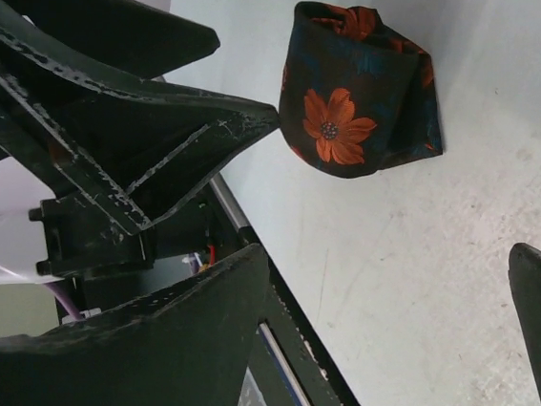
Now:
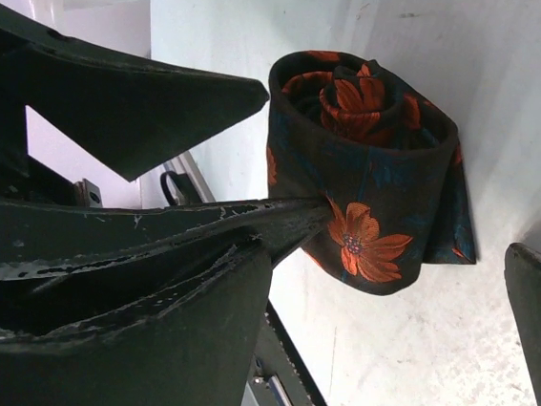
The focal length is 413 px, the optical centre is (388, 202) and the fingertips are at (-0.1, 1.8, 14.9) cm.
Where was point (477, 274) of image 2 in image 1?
[444, 162]
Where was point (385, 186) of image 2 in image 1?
[363, 73]
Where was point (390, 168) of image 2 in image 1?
[368, 58]
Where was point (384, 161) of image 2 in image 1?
[364, 52]
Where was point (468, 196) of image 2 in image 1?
[437, 103]
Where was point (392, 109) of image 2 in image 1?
[380, 36]
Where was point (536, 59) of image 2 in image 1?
out of view
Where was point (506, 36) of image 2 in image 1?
out of view
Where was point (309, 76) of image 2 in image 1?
[322, 8]
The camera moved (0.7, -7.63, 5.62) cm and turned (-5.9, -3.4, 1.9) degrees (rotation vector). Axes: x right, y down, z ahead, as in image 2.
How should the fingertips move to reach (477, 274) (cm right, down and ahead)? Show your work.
In image 1: (444, 162)
Lens distortion: small
With the camera's turn undone = (444, 162) rotated by (5.9, 3.4, -1.9) degrees = (468, 116)
Shift in y = 116 - 274 = -158 px
Pixels from centre = 116 - 202 = -86 px
Depth = (focal length * move down - pixels from centre * move ahead) / shift = (413 * (-7.63) - (-86) * 5.62) / (-158) = (-3151.19 - (-483.32)) / (-158) = -2667.87 / (-158) = 16.9 cm
Right of the camera = (x - centre x) * depth / focal length = (477 - 388) * 16.9 / 413 = 3.6 cm
Down from the camera = (y - centre y) * depth / focal length = (274 - 202) * 16.9 / 413 = 2.9 cm
From the fingertips = (right, down, depth) - fingertips = (3.6, 2.9, 16.9) - (-0.1, 1.8, 14.9) = (3.7, 1.1, 2.0) cm
Between the fingers? no
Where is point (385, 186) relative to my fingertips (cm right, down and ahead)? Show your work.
In image 1: (363, 73)
Lens distortion: small
With the camera's turn undone = (363, 73) rotated by (5.9, 3.4, -1.9) degrees = (382, 25)
Shift in y = 25 - 186 = -161 px
Pixels from centre = 25 - 202 = -177 px
Depth = (focal length * move down - pixels from centre * move ahead) / shift = (413 * (-7.63) - (-177) * 5.62) / (-161) = (-3151.19 - (-994.74)) / (-161) = -2156.45 / (-161) = 13.4 cm
Right of the camera = (x - centre x) * depth / focal length = (385 - 388) * 13.4 / 413 = -0.1 cm
Down from the camera = (y - centre y) * depth / focal length = (186 - 202) * 13.4 / 413 = -0.5 cm
From the fingertips = (right, down, depth) - fingertips = (-0.1, -0.5, 13.4) - (-0.1, 1.8, 14.9) = (0.0, -2.3, -1.5) cm
Between the fingers? no
